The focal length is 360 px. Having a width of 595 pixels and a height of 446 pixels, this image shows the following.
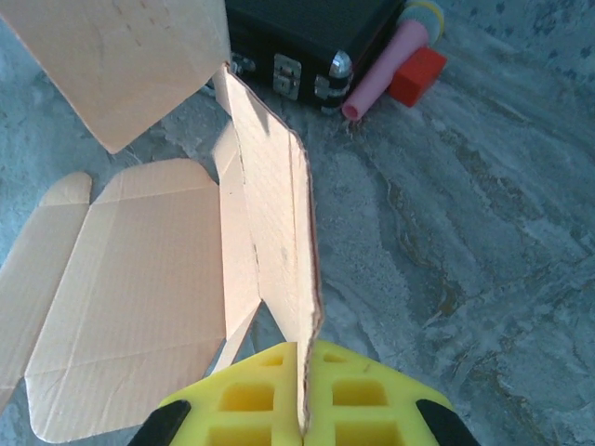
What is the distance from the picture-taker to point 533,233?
0.32 m

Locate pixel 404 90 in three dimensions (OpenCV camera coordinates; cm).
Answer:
(10.7, -13.4, 36.4)

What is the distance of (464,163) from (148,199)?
0.945 feet

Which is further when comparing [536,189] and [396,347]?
[536,189]

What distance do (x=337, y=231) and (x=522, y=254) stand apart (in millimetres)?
159

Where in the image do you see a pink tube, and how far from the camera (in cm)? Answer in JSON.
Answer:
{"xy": [376, 78], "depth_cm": 35.4}

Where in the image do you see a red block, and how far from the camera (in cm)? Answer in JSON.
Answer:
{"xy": [418, 75], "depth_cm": 35.7}

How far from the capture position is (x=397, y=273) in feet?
0.93

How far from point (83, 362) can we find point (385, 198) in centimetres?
25.4

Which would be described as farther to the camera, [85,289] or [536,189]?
[536,189]

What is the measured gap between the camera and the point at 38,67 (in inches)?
13.72

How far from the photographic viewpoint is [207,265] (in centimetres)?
26.6

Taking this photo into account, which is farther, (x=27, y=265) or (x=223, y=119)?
(x=223, y=119)

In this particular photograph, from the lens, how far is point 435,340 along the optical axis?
261mm

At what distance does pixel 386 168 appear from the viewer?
33.3 cm

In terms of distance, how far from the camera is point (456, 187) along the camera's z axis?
0.33 meters

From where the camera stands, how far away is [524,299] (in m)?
0.28

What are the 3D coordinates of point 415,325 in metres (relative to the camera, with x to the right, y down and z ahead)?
(0.085, 0.075, 0.265)

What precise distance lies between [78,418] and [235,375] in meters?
0.20
